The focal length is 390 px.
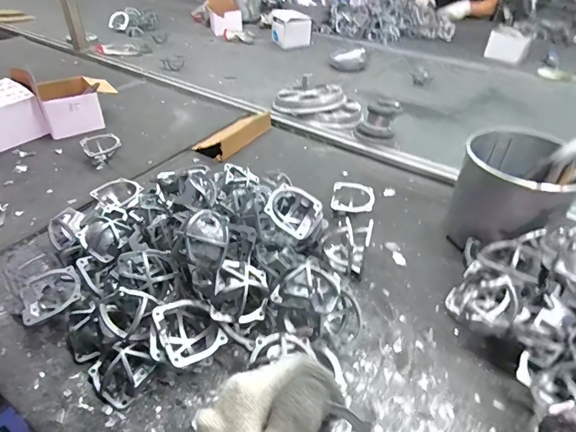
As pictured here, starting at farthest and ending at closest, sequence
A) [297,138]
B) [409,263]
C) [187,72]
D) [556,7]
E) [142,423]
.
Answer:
[556,7] → [187,72] → [297,138] → [409,263] → [142,423]

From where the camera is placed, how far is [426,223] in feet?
2.554

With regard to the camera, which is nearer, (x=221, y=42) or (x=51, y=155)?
(x=51, y=155)

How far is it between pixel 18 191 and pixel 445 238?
85.8 cm

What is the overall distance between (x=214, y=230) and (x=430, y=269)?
386 mm

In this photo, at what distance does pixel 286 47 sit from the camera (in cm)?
166.2

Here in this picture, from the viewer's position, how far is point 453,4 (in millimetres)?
2212

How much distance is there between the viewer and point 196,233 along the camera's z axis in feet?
1.682

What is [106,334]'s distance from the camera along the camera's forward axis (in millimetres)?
492

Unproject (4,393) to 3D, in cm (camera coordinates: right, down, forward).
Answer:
(-35.1, 22.0, 46.2)

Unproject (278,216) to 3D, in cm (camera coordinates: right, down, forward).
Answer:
(-1.7, 0.0, 63.0)

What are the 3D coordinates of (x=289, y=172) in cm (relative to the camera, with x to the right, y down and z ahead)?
(0.4, -9.9, 89.3)

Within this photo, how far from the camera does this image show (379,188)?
0.864 m

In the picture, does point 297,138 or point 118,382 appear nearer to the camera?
point 118,382

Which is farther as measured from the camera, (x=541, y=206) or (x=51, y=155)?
(x=51, y=155)

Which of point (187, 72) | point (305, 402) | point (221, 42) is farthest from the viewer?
point (221, 42)

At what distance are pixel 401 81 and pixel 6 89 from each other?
1.205 m

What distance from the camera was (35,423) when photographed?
0.438 m

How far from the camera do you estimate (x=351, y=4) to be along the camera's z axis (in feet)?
6.087

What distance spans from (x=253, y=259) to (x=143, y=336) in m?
0.185

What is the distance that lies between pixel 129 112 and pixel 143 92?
0.162 metres

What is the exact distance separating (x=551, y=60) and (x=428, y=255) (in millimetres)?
1398

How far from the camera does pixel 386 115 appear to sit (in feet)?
3.265
